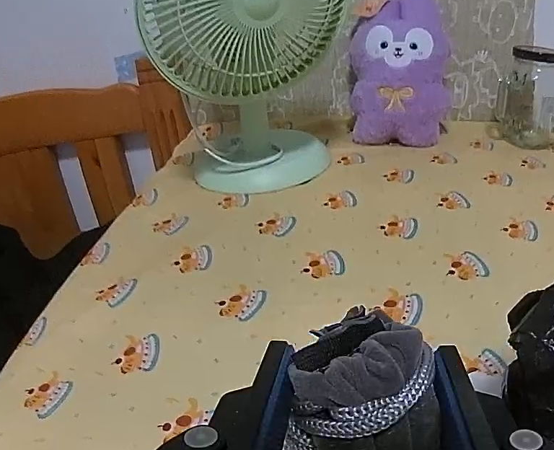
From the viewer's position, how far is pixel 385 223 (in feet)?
1.363

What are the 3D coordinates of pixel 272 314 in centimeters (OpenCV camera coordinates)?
(-0.4, 6.6, 32.6)

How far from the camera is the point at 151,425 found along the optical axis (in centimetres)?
24.8

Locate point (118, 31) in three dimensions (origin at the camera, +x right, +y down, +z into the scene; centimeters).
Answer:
(-28.2, -32.5, 67.6)

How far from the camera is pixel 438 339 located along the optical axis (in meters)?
0.278

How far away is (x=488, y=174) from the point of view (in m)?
0.488

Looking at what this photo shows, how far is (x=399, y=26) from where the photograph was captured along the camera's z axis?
21.95 inches

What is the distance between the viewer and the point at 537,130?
0.534 m

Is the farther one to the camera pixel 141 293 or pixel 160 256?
pixel 160 256

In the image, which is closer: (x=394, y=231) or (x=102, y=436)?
(x=102, y=436)

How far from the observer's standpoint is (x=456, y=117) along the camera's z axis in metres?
0.666

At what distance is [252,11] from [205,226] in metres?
0.215

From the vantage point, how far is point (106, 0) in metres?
0.650

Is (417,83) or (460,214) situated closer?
(460,214)

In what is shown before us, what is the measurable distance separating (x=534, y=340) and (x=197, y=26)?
0.374 metres

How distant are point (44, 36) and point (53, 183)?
0.290 metres

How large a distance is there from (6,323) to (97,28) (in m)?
0.526

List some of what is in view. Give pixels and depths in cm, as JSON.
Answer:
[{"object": "grey drawstring pouch", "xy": [364, 421], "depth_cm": 9.0}]
